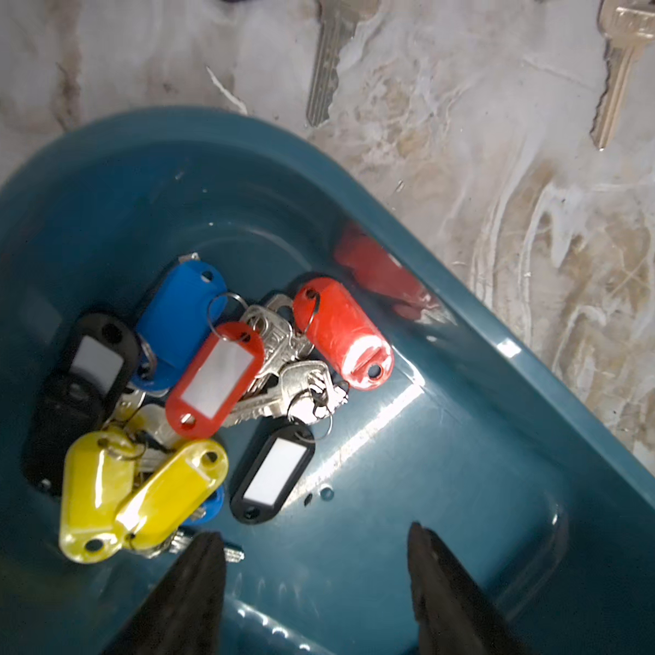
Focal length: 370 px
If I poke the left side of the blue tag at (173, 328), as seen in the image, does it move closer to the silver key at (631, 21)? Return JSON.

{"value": "yes"}

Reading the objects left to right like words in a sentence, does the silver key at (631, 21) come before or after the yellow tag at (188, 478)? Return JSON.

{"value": "after"}

